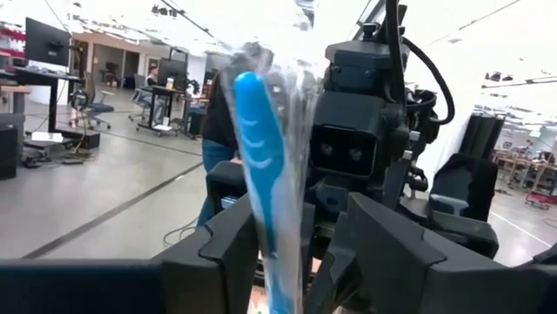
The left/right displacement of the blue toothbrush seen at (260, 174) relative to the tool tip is 1.5 centimetres to the left.
